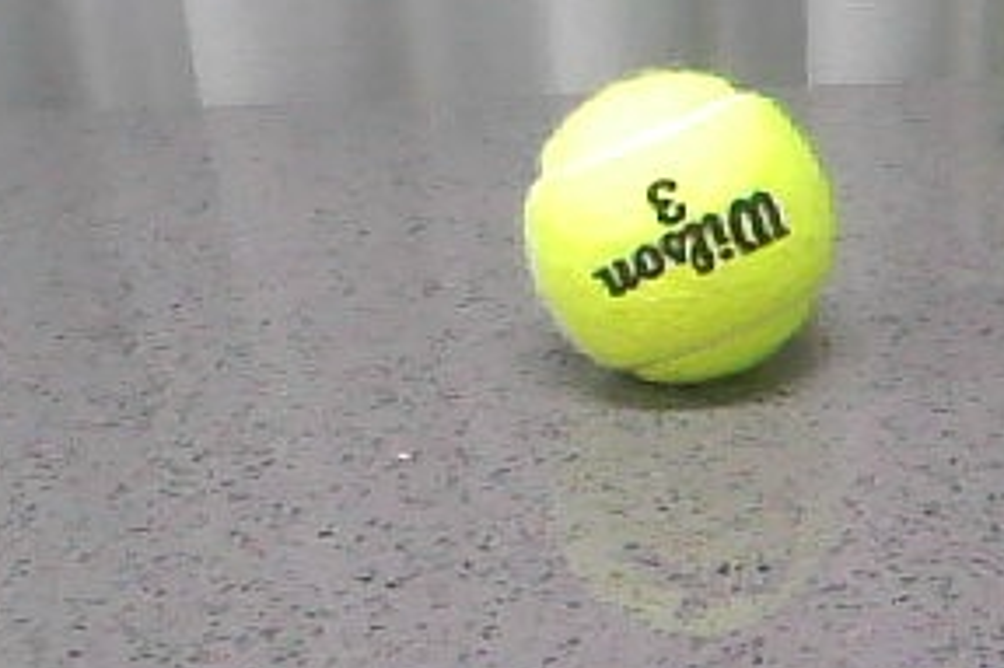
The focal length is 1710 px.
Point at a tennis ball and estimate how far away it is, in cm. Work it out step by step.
Position in the image: (683, 225)
Endpoints: (630, 376), (729, 81)
Size in pixels = sqrt((729 - 630)**2 + (376 - 81)**2) = 311 px
Physical size ~ 6.7 cm
Depth = focal length * physical size / size in pixels = 1710 * 6.7 / 311 = 36.8 cm
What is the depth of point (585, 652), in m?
0.288
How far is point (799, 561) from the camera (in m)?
0.314
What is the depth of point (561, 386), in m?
0.393
